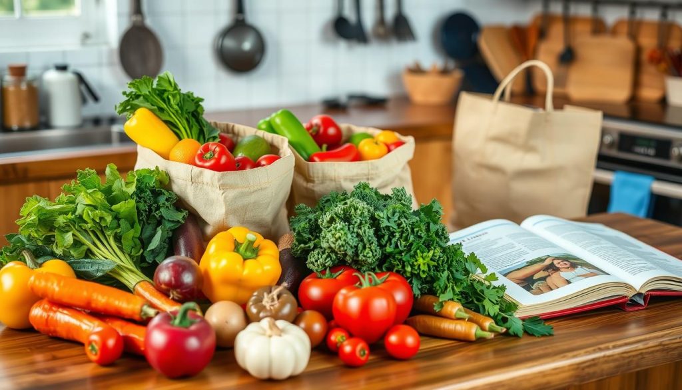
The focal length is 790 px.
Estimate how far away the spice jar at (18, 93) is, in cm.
285.4
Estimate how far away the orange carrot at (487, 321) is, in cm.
126.8
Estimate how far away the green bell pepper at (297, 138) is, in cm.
168.2
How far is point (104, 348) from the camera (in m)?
1.15
